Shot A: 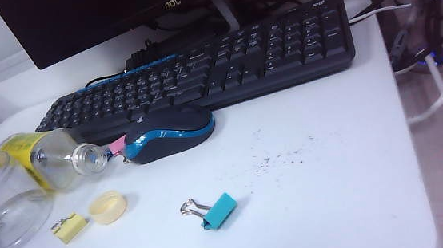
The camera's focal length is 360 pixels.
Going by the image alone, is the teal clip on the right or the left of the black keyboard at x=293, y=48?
left

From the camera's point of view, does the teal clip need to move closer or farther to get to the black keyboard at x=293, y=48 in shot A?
farther

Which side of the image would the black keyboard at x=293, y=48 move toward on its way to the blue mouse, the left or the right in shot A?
left

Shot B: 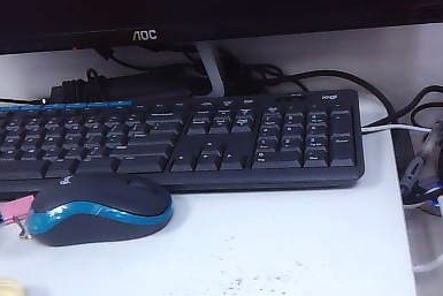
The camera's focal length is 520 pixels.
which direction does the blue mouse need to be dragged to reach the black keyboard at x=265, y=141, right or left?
right

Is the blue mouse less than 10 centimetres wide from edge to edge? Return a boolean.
true

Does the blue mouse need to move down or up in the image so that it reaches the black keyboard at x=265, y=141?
up

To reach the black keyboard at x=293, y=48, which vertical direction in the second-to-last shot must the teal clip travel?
up

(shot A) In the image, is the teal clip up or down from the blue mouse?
down

